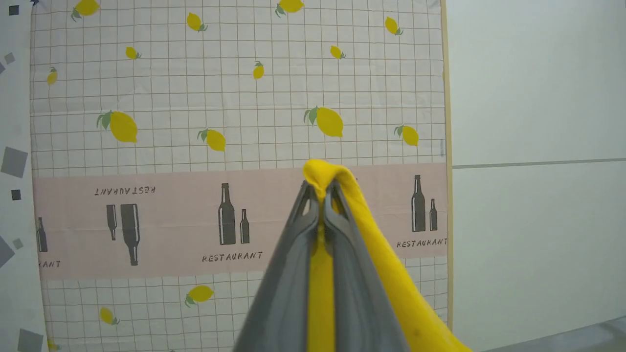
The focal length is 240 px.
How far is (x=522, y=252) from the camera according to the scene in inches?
38.78

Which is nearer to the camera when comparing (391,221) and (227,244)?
(227,244)

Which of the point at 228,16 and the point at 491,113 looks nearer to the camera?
the point at 228,16

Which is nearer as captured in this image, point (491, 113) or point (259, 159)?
point (259, 159)

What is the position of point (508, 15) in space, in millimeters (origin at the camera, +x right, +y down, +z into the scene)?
(823, -639, 955)

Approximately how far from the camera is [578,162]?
1.008 meters

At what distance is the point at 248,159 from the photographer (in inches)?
26.91

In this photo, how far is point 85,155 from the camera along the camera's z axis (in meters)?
0.629

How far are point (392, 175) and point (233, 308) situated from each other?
0.621 metres

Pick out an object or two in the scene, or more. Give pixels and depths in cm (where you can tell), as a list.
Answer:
- plain pale wall [538,146]: 98.4 cm
- garment [325,173]
- panel [235,98]: 67.7 cm

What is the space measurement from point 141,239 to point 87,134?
12.86 inches

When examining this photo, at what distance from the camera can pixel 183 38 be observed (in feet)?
2.154

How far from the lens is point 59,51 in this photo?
61.6 centimetres

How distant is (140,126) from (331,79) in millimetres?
558

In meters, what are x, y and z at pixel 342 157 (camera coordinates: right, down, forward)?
(0.090, -0.029, 0.717)

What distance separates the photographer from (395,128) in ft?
2.415

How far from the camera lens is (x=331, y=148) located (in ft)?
2.339

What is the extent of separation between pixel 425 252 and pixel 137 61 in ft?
3.348
